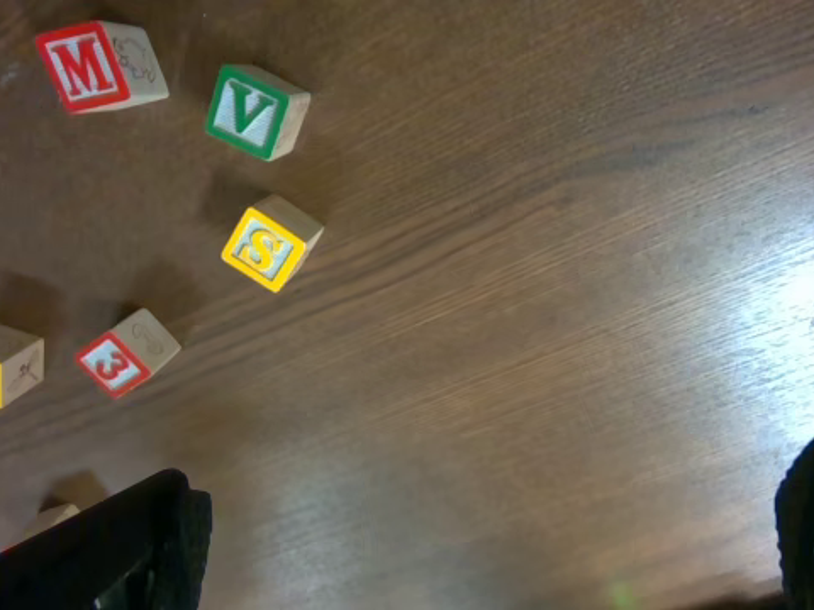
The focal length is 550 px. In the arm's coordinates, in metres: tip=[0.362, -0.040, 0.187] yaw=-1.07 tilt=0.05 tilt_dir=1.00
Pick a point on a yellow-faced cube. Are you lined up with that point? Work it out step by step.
Yellow-faced cube: at (275, 236)
Going straight down, the gripper lands at: (476, 227)
Offset right in the picture ≈ -0.090 m
Offset up in the picture ≈ 0.002 m
Picture right, in the arm's axes = (cos(yaw), sin(yaw)) = (cos(-1.07), sin(-1.07)) = (0.480, -0.877)
Picture up, in the arm's axes = (-sin(yaw), cos(yaw)) = (0.877, 0.480)
Move = offset right * picture right + offset up * picture up = -0.090 * (0.480, -0.877) + 0.002 * (0.877, 0.480) = (-0.041, 0.080) m
New position = tip + move = (0.362, -0.040) + (-0.041, 0.080) = (0.321, 0.040) m
Length of the move = sqrt((-0.041)^2 + 0.080^2) = 0.090 m
Lined up (within 0.02 m)? 0.090 >= 0.02, so no
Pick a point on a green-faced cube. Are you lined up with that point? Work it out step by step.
Green-faced cube: at (260, 104)
Going straight down, the gripper lands at: (476, 227)
Offset right in the picture ≈ -0.090 m
Offset up in the picture ≈ 0.059 m
Picture right, in the arm's axes = (cos(yaw), sin(yaw)) = (cos(-1.07), sin(-1.07)) = (0.480, -0.877)
Picture up, in the arm's axes = (-sin(yaw), cos(yaw)) = (0.877, 0.480)
Move = offset right * picture right + offset up * picture up = -0.090 * (0.480, -0.877) + 0.059 * (0.877, 0.480) = (0.009, 0.107) m
New position = tip + move = (0.362, -0.040) + (0.009, 0.107) = (0.371, 0.067) m
Length of the move = sqrt(0.009^2 + 0.107^2) = 0.107 m
Lined up (within 0.02 m)? 0.107 >= 0.02, so no
